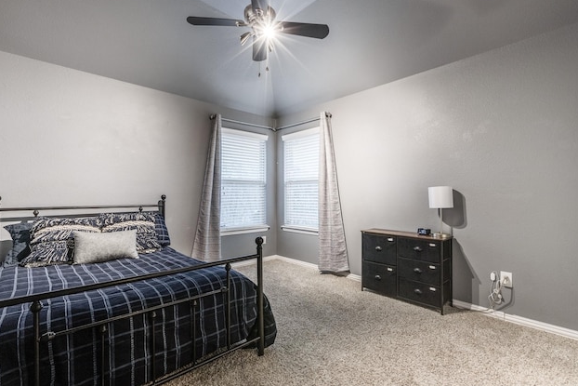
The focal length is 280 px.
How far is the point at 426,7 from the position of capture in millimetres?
2484

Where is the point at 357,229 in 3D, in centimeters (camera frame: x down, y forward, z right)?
(49, 379, 92)

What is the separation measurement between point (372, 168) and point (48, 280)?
3342mm

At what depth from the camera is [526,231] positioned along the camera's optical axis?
2.51 metres

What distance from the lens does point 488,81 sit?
2.68m

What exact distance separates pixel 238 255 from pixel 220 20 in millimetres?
3231

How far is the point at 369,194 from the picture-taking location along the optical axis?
365 cm

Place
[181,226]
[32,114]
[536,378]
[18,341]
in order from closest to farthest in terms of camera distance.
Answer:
[18,341] < [536,378] < [32,114] < [181,226]

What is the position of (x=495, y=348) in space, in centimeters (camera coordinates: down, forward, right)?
(115, 211, 154)

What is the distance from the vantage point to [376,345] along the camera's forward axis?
84.2 inches

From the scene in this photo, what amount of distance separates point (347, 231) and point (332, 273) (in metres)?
0.65

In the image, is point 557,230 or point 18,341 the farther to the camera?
point 557,230

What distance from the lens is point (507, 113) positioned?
2.59 meters

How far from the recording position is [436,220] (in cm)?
305

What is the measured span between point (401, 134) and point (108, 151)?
3428mm

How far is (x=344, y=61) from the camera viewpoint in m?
3.35

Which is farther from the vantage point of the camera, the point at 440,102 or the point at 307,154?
the point at 307,154

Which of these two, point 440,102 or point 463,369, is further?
point 440,102

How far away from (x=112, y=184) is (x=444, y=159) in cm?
372

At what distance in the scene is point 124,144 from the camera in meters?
3.34

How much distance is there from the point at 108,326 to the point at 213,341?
2.14 ft

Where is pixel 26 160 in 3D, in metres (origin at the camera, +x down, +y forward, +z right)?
(-0.32, 2.71, -2.56)

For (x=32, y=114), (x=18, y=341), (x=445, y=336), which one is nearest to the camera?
(x=18, y=341)
